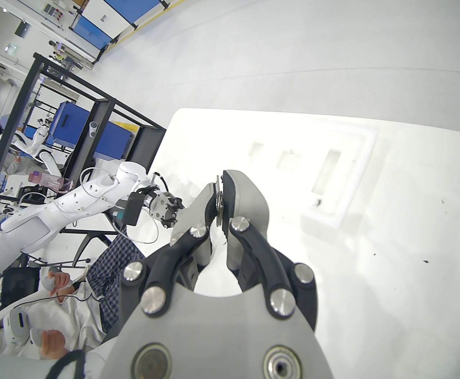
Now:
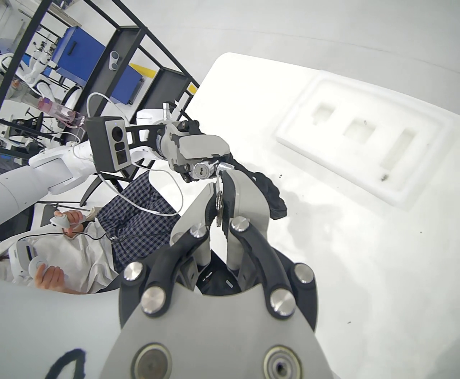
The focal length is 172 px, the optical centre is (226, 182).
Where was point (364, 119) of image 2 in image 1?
[290, 149]
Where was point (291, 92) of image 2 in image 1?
[232, 134]
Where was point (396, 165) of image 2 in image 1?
[328, 188]
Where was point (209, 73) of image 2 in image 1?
[169, 128]
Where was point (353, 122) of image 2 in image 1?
[284, 153]
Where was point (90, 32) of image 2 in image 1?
[86, 100]
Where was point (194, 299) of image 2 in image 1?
on the gripper
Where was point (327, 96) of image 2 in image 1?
[258, 133]
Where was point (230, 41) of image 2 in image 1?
[201, 90]
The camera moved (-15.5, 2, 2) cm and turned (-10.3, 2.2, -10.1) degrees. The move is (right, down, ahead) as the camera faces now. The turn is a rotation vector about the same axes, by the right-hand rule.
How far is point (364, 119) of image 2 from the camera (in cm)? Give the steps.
In image 1: (290, 149)
Lens distortion: too large to triangulate
Estimated depth ~ 36.9 cm
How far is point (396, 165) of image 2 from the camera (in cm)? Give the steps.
In image 1: (328, 188)
Lens distortion: too large to triangulate
Estimated depth ~ 32.6 cm
